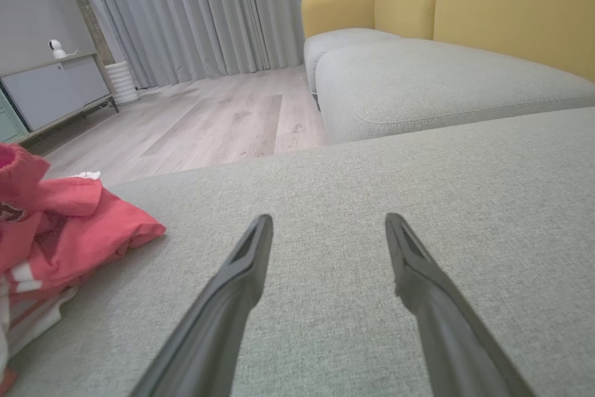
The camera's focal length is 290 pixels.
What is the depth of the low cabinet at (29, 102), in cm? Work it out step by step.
Real span: about 37.2 cm
Opposite edges: (21, 70), (38, 134)
Span in the image = sqrt((38 - 21)^2 + (134 - 70)^2) = 66 px
Distance = focal length * real span / span in the image = 290 * 37.2 / 66 = 163.5 cm
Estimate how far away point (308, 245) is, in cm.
20.9
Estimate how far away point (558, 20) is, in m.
0.70
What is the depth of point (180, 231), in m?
0.25
